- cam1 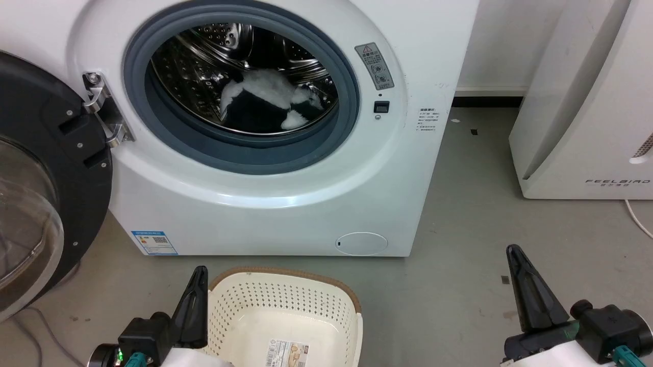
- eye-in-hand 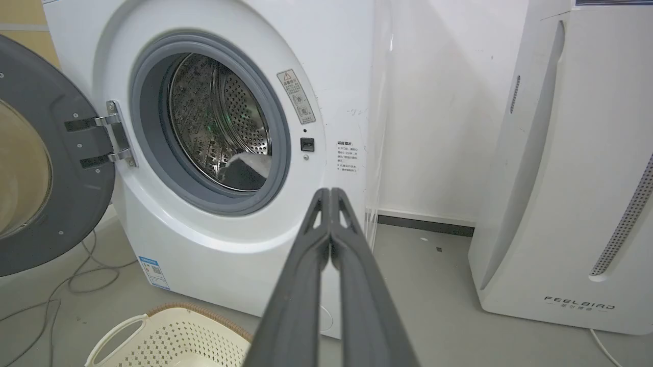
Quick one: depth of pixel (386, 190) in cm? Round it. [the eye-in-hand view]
Pixel (386, 190) lies at roughly 96 cm from the camera.

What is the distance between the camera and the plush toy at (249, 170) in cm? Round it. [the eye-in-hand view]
The plush toy at (249, 170) lies at roughly 64 cm from the camera.

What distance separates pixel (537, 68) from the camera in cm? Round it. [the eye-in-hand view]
The camera sees pixel (537, 68) at a depth of 45 cm.

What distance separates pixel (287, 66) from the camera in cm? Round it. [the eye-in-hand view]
From the lens, pixel (287, 66) is about 36 cm away.

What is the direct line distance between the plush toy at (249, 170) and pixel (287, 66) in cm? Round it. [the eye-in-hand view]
The plush toy at (249, 170) and pixel (287, 66) sit about 34 cm from each other.

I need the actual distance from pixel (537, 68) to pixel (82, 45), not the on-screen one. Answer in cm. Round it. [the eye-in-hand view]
As the crow flies, pixel (537, 68) to pixel (82, 45) is 83 cm.

